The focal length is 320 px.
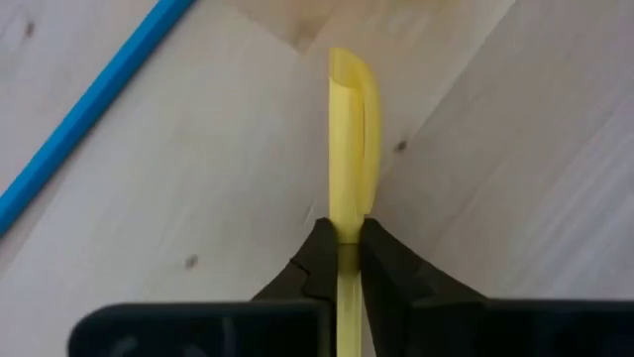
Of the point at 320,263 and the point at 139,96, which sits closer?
the point at 320,263

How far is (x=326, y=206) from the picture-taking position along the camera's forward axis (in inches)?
4.11

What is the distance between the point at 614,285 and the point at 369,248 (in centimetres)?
8.4

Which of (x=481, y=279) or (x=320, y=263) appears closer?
(x=320, y=263)

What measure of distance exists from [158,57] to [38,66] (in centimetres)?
4.2

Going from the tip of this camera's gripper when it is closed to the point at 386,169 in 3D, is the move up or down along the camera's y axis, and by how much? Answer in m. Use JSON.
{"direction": "up", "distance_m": 0.023}

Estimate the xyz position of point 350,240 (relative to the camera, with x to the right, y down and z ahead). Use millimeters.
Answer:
(10, 19, 101)

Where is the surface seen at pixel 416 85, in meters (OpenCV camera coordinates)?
(0.030, -0.029, 0.097)

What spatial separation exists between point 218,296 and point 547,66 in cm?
12.8

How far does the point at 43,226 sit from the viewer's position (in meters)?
0.11

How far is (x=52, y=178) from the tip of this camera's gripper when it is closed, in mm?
105

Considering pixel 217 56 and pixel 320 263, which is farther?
pixel 217 56

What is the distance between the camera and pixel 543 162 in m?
0.10

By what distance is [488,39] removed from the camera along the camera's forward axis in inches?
3.70

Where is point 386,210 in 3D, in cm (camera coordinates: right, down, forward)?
(2.2, 0.9, 10.3)

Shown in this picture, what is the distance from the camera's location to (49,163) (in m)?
0.11

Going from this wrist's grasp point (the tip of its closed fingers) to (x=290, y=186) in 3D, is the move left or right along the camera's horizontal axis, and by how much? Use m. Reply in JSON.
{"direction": "left", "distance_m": 0.019}

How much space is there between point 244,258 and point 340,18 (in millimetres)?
83

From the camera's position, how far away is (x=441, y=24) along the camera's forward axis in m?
0.09

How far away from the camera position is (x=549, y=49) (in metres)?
0.09

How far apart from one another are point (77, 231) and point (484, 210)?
0.14 meters

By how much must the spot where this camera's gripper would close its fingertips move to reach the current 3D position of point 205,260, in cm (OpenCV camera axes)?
(-4.9, 0.8, 0.0)

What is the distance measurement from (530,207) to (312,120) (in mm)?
74

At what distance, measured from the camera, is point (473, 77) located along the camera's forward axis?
0.314 feet

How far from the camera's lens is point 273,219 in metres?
0.11
